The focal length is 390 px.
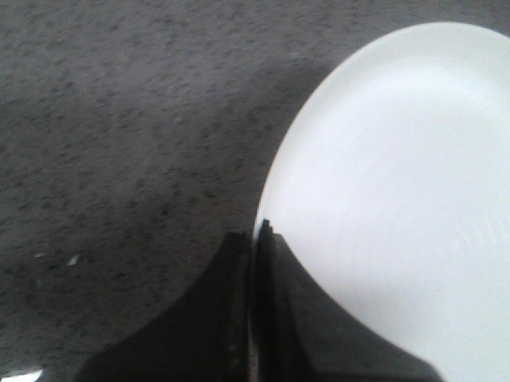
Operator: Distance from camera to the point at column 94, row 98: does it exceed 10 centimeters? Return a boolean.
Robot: true
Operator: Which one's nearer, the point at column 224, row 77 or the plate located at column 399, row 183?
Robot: plate located at column 399, row 183
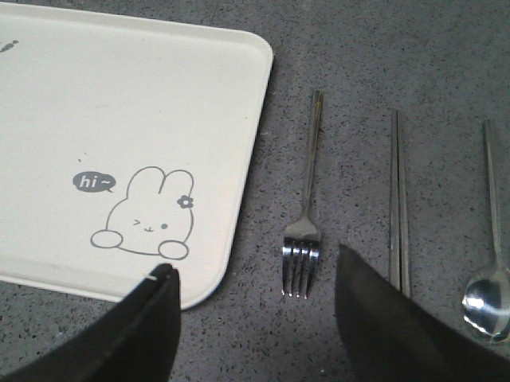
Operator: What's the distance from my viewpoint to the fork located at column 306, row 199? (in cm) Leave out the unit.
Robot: 28.3
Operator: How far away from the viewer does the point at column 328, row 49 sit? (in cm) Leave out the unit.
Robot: 38.3
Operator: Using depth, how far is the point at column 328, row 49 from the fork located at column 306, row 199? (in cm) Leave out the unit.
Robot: 17.7
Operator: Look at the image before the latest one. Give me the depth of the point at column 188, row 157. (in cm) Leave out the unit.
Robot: 19.9
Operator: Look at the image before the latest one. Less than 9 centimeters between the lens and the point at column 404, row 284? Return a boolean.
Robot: false
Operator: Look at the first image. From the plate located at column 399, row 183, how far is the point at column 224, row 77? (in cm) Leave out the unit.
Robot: 11.0
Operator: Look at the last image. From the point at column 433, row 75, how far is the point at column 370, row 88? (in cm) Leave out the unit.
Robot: 6.2
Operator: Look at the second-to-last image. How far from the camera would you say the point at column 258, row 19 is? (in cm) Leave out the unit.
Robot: 23.6
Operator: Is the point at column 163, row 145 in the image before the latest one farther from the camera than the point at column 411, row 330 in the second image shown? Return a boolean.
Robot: true
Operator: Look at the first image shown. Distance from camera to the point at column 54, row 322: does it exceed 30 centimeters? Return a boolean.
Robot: false
